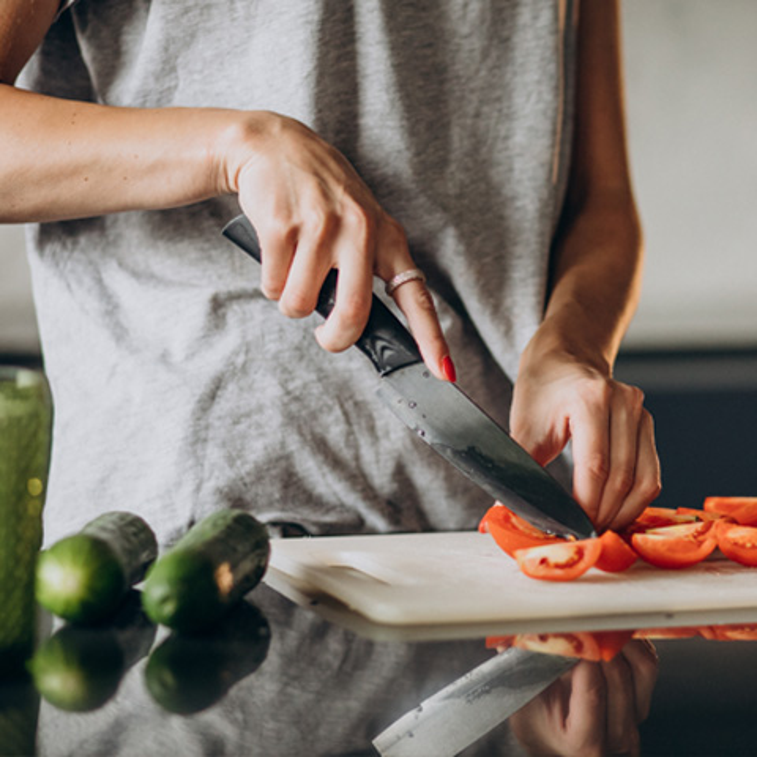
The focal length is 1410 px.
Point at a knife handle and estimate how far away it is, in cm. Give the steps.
Location: (379, 320)
Edge pixels: (229, 223), (421, 361)
Span in pixels = √((421 − 229)² + (361 − 223)²) = 236 px
Actual span ≈ 14.7 cm
Distance from the camera = focal length × actual span ÷ span in pixels = 1410 × 14.7 ÷ 236 = 87.8 cm
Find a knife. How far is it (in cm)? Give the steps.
Location: (447, 417)
Edge pixels: (235, 218), (592, 536)
Span in pixels = √((592 − 235)² + (536 − 218)²) = 478 px
Actual span ≈ 29.5 cm
Distance from the camera = focal length × actual span ÷ span in pixels = 1410 × 29.5 ÷ 478 = 87.0 cm
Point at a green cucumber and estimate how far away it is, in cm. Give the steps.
Location: (207, 571)
Edge pixels: (153, 620), (262, 524)
Span in pixels = √((262 − 153)² + (620 − 524)²) = 145 px
Actual span ≈ 7.4 cm
Distance from the camera = focal length × actual span ÷ span in pixels = 1410 × 7.4 ÷ 145 = 72.0 cm
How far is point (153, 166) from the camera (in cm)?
85.6
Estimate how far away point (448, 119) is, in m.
1.03
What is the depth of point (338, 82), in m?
0.99
